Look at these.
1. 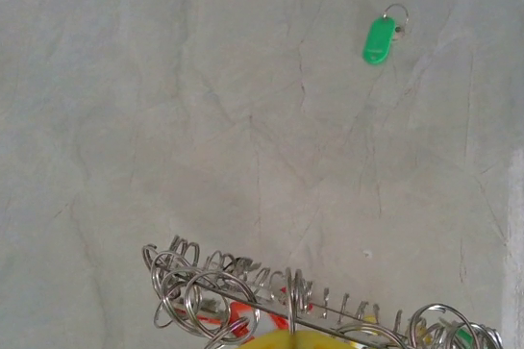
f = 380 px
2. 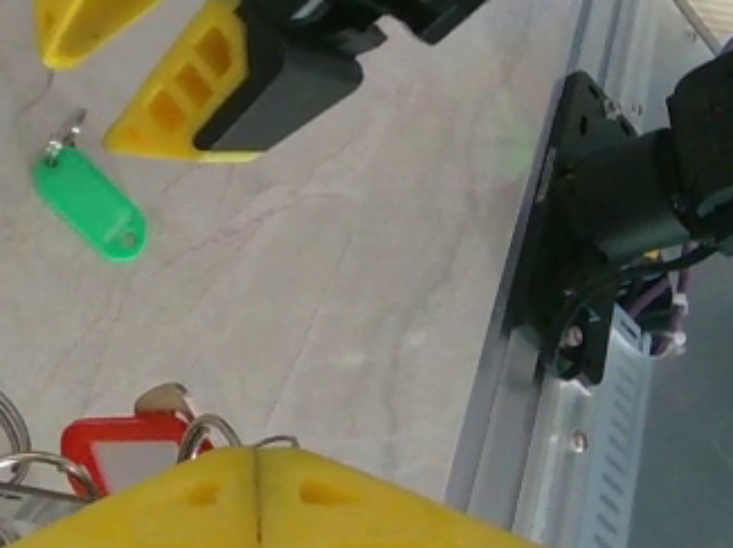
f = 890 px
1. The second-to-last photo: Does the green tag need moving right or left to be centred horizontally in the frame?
left
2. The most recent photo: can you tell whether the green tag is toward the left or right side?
left
